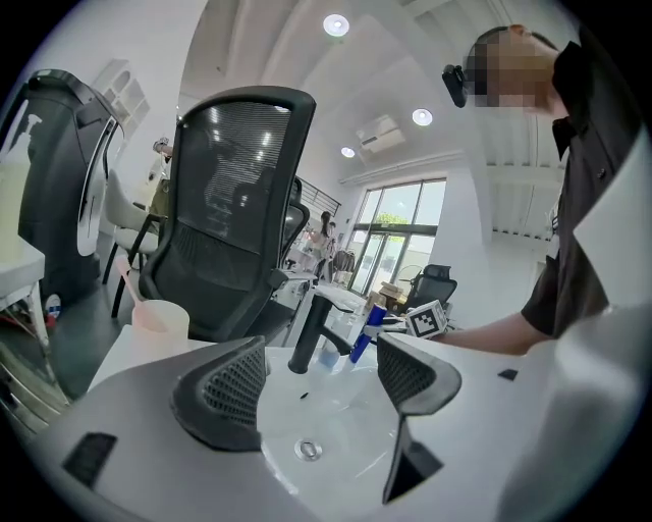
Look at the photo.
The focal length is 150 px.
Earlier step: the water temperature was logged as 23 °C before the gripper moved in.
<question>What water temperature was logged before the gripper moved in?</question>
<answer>The logged water temperature was 23 °C.</answer>
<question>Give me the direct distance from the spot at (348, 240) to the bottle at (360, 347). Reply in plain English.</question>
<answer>My estimate is 17.8 feet.</answer>
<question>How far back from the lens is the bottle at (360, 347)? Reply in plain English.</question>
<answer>1.2 feet from the camera.</answer>
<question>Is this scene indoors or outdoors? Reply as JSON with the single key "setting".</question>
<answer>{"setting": "indoors"}</answer>
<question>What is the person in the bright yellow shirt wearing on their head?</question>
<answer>The person's shirt is black, not yellow, and they have a dark band or strap with a device on their head.</answer>
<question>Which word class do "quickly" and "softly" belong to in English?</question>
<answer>Both words are adverbs.</answer>
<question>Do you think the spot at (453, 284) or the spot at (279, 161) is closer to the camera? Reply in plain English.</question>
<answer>Closer: the spot at (279, 161)</answer>
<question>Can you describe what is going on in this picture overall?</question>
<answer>A gripper's two dark, textured fingers reach over a white basin with a black faucet in a bright room with a high white ceiling. A blue cylindrical item and a cube with a black-and-white marker are near the faucet, and a pale cup stands to the left. A person in dark clothing is on the right, with black mesh chairs and tall windows in the background.</answer>
